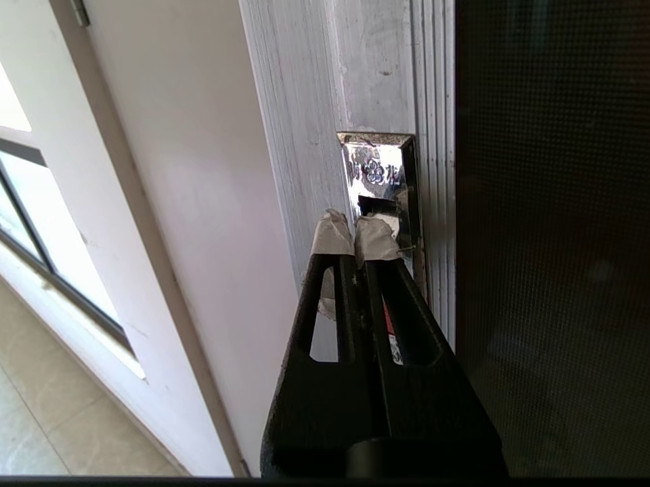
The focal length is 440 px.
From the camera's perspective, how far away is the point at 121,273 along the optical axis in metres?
0.94

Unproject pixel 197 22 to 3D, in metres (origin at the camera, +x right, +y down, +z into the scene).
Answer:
(-0.126, -0.219, 0.427)

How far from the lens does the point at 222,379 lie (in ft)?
2.99

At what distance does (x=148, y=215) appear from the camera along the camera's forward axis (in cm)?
73.4

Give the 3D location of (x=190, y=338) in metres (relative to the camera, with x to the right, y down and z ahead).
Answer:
(-0.277, 0.195, 0.890)

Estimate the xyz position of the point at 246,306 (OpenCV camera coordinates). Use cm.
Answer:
(-12.0, 9.5, 66.6)

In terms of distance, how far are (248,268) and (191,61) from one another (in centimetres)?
27.2

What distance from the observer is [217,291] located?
2.332ft

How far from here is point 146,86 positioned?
1.775ft

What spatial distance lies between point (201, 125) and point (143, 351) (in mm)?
772

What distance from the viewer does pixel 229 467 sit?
1111 mm

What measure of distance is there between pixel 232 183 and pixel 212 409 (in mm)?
667

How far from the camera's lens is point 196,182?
578mm

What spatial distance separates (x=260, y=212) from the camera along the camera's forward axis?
51.7 cm

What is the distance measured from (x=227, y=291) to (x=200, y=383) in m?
0.37

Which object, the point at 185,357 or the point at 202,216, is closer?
the point at 202,216

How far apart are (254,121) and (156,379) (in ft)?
3.02

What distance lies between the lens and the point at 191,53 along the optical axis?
0.46 metres

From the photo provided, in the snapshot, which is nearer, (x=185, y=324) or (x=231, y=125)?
(x=231, y=125)

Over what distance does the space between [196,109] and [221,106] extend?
50 mm
